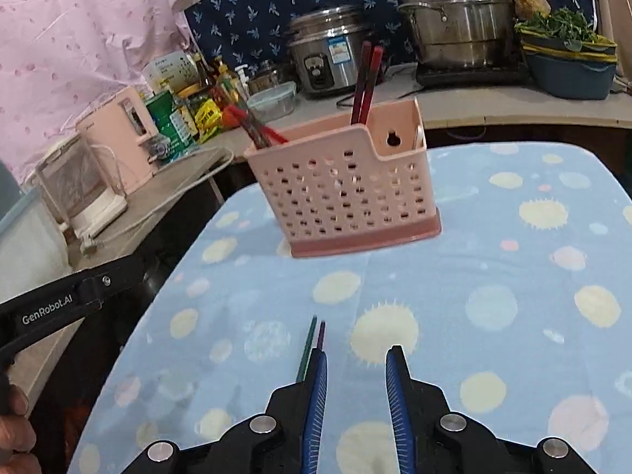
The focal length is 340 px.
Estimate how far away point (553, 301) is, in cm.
26.6
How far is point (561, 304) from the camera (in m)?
0.261
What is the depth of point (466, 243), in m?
0.352
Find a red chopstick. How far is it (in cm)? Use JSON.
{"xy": [378, 50], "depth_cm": 23.6}
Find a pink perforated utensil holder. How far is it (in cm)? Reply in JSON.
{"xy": [345, 188], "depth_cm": 34.1}
